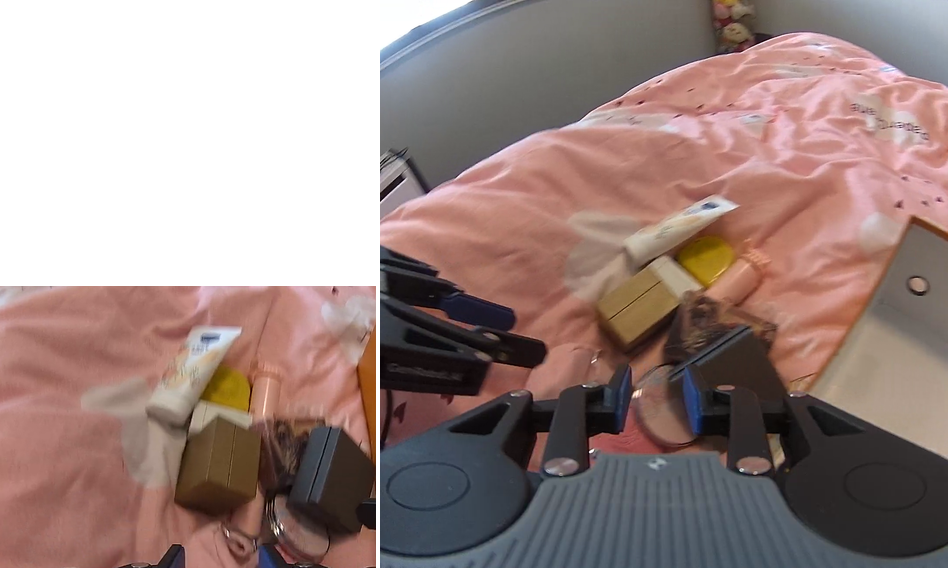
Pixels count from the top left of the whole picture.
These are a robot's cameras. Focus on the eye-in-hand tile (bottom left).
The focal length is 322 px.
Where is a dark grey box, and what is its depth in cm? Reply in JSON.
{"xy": [329, 477], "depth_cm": 25.0}
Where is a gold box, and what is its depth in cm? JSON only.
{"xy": [218, 465], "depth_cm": 23.6}
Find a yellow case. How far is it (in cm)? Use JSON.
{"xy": [227, 386], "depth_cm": 32.1}
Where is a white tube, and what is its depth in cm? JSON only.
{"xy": [194, 376], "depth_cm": 27.5}
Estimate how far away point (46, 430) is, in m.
0.174
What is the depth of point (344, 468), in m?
0.263
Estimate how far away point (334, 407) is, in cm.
34.8
